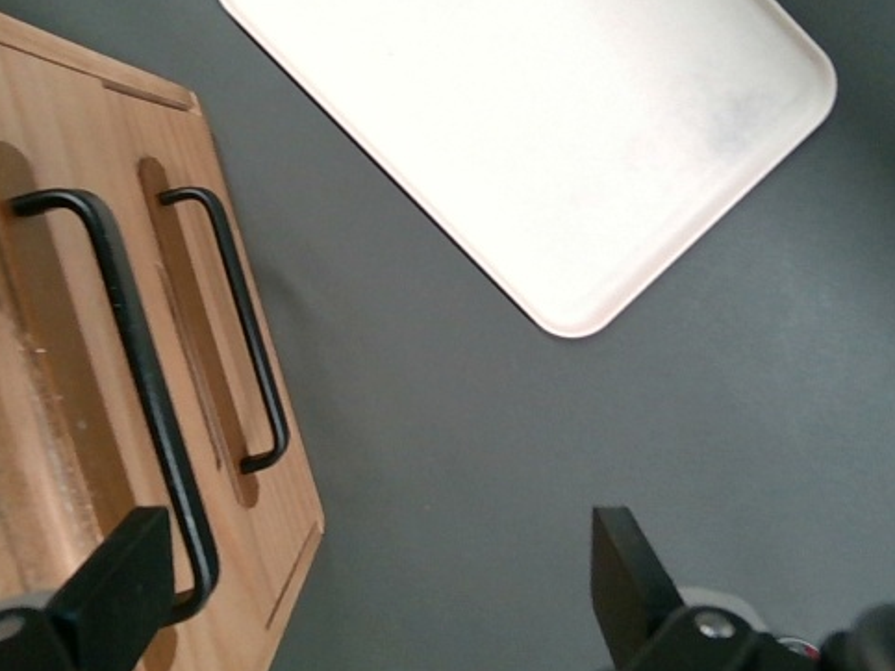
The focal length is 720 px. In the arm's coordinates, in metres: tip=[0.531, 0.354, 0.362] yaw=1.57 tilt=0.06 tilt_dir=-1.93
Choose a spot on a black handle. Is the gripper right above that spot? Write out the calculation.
Black handle: at (176, 195)
Where the gripper would land: (436, 292)
Error right in the image ≈ -0.139 m
Error up in the image ≈ 0.073 m
Image right, in the arm's axes = (cos(yaw), sin(yaw)) = (cos(1.57), sin(1.57)) = (0.001, 1.000)
Image up, in the arm's axes = (-sin(yaw), cos(yaw)) = (-1.000, 0.001)
Move = error right * image right + error up * image up = -0.139 * (0.001, 1.000) + 0.073 * (-1.000, 0.001) = (-0.073, -0.139) m
Target = tip + move = (0.531, 0.354) + (-0.073, -0.139) = (0.458, 0.215) m
Length of the move = sqrt((-0.073)^2 + (-0.139)^2) = 0.157 m
Lined up (within 0.02 m)? 0.157 >= 0.02, so no
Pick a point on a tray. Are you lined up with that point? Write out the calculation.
Tray: at (510, 13)
Where the gripper would land: (436, 292)
Error right in the image ≈ 0.054 m
Error up in the image ≈ 0.197 m
Image right, in the arm's axes = (cos(yaw), sin(yaw)) = (cos(1.57), sin(1.57)) = (0.001, 1.000)
Image up, in the arm's axes = (-sin(yaw), cos(yaw)) = (-1.000, 0.001)
Move = error right * image right + error up * image up = 0.054 * (0.001, 1.000) + 0.197 * (-1.000, 0.001) = (-0.197, 0.054) m
Target = tip + move = (0.531, 0.354) + (-0.197, 0.054) = (0.334, 0.408) m
Length of the move = sqrt((-0.197)^2 + 0.054^2) = 0.204 m
Lined up (within 0.02 m)? 0.204 >= 0.02, so no
